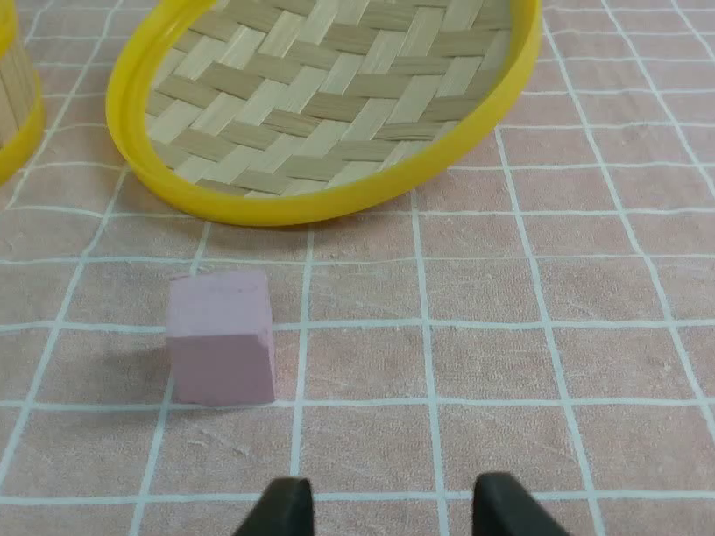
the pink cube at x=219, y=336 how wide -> Roughly 1.4 in
